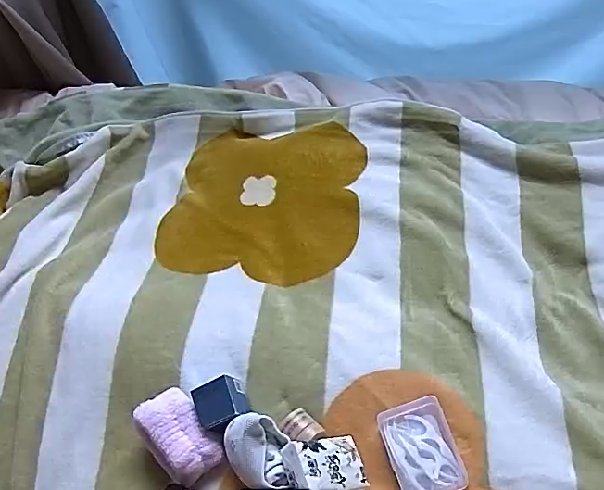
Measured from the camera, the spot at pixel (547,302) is 19 in away.
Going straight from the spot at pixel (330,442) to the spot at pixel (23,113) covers 27 in.
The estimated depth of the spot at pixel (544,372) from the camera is 17 in.
